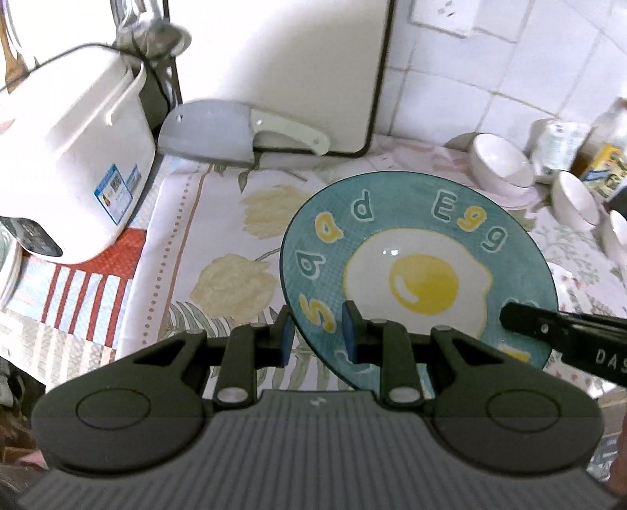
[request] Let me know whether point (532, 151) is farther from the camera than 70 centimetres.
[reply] No
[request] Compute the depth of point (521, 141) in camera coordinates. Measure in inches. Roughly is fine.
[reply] 17 inches
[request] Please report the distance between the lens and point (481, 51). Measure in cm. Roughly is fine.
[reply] 30 centimetres
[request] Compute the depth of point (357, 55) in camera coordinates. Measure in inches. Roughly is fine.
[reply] 12 inches
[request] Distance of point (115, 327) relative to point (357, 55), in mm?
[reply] 446 millimetres
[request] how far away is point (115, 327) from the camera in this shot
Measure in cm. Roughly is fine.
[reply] 29 centimetres
